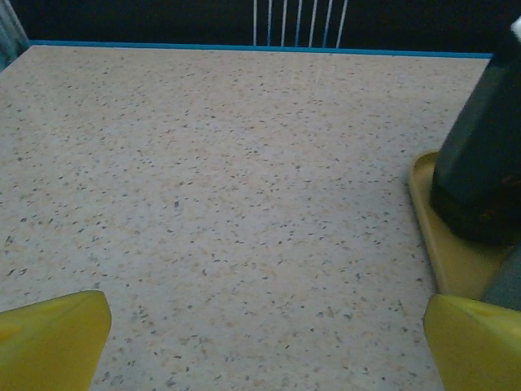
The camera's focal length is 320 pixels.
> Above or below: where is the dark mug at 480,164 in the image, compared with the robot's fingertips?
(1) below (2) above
(2) above
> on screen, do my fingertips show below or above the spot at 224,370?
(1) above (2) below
(1) above
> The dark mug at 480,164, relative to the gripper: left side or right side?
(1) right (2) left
(1) right
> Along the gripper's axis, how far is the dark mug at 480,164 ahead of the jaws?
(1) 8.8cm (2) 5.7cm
(1) 8.8cm
